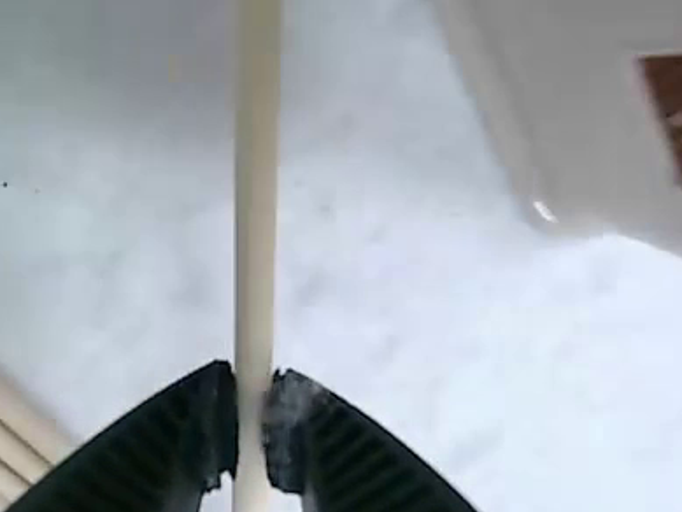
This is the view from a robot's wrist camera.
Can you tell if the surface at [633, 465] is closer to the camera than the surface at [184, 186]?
No
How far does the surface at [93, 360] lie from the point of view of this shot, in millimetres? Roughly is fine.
Around 175mm
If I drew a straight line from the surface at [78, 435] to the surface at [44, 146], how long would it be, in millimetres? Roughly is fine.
Around 66mm
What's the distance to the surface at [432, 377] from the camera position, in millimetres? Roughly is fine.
Around 196mm
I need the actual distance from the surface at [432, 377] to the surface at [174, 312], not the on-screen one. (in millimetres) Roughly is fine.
Around 65mm
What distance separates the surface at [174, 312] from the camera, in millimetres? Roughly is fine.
Around 178mm
